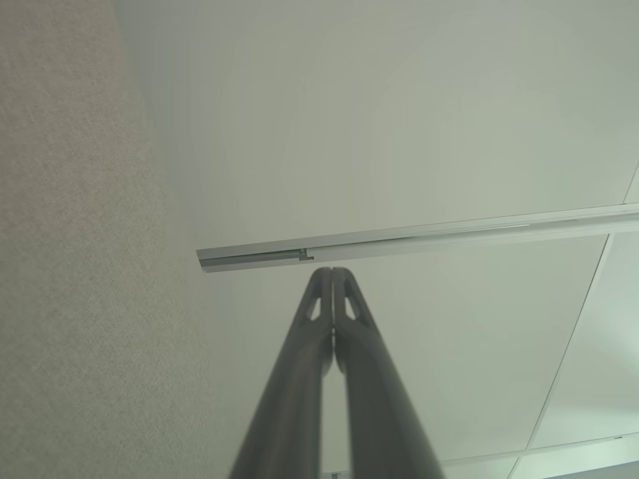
Point <629, 436> closer than 200 cm to the lens? Write 1 for yes and 0 for no.
1
How far apart are point <464, 193> and point <380, 134> in real space, point to point? Reply in plain English.
Close to 25.0 cm.
How far is point <532, 425> from where the picture was taken? Reply in plain English.
Point <532, 425> sits about 113.9 cm away.
How far does point <433, 363> lie from the point of view of this shot? Reply in plain English.
Its depth is about 97.2 cm.
depth of point <143, 406>
Reply in plain English.
25.7 cm, roughly.
Give me the depth of point <464, 193>. Reply in plain English.
Estimated at 74.8 cm.
Estimate depth: point <380, 134>. Reply in plain English.
Depth: 67.3 cm.
